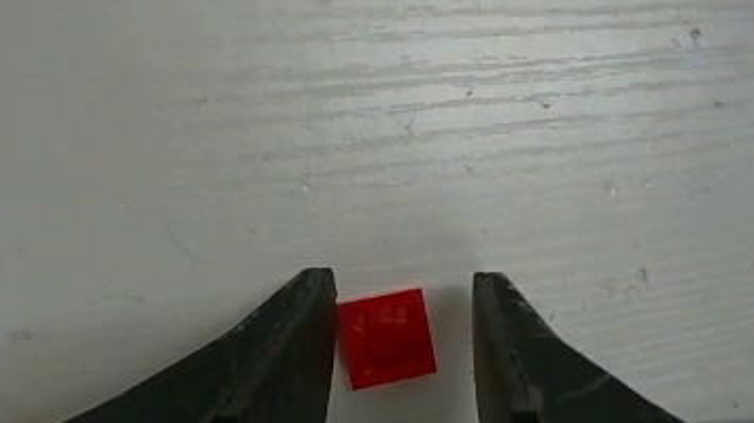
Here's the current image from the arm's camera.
Prompt: What's the minimum gripper opening that fits around the small red lego @ column 383, row 330 (m)?
Response: 0.017m.

Prompt: Estimate the distance from the camera to the small red lego @ column 383, row 330. Use m.
Response: 0.152m.

